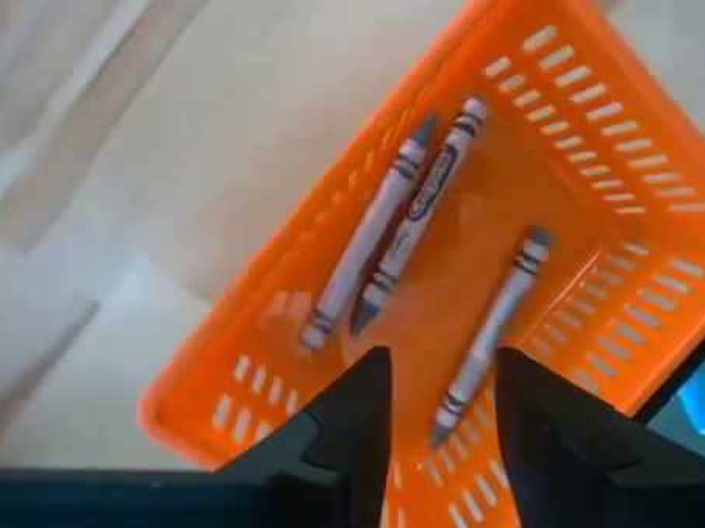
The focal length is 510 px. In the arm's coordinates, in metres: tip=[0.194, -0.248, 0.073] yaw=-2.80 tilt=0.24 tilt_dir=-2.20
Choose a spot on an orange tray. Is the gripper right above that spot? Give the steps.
Orange tray: at (680, 203)
Going straight down, the gripper lands at: (387, 294)
Gap right in the image ≈ 0.085 m
Gap up in the image ≈ 0.033 m
Image right, in the arm's axes = (cos(yaw), sin(yaw)) = (cos(-2.80), sin(-2.80)) = (-0.942, -0.335)
Image up, in the arm's axes = (-sin(yaw), cos(yaw)) = (0.335, -0.942)
Move = gap right * image right + gap up * image up = 0.085 * (-0.942, -0.335) + 0.033 * (0.335, -0.942) = (-0.069, -0.060) m
Target = tip + move = (0.194, -0.248) + (-0.069, -0.060) = (0.125, -0.308) m
Distance to move = sqrt((-0.069)^2 + (-0.060)^2) = 0.091 m
Lined up (within 0.02 m)? 0.091 >= 0.02, so no
